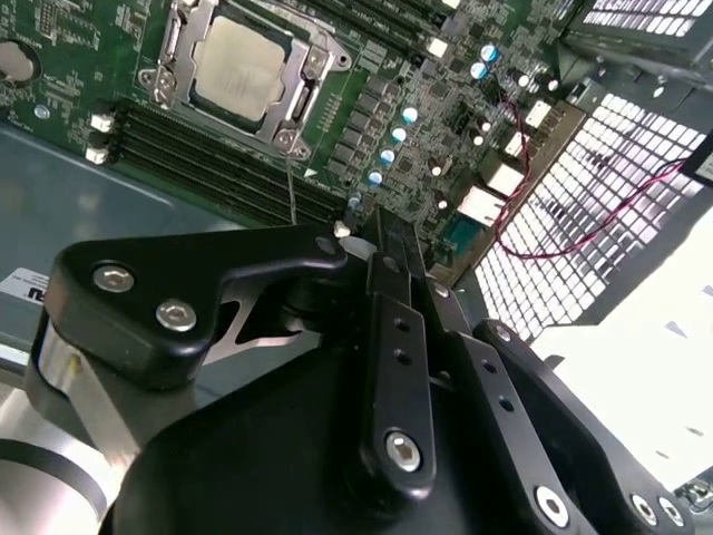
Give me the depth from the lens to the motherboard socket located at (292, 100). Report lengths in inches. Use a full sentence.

From where the picture was taken, the motherboard socket located at (292, 100) is about 9.4 inches away.

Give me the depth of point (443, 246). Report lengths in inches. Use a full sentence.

From where the picture was taken, point (443, 246) is about 11.4 inches away.

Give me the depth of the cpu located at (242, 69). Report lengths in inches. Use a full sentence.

From where the picture was taken, the cpu located at (242, 69) is about 9.1 inches away.

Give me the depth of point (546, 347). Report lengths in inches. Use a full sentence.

From where the picture was taken, point (546, 347) is about 6.2 inches away.

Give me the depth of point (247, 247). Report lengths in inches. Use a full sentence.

From where the picture was taken, point (247, 247) is about 3.8 inches away.

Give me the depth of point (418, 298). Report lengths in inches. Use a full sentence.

From where the picture was taken, point (418, 298) is about 4.7 inches away.

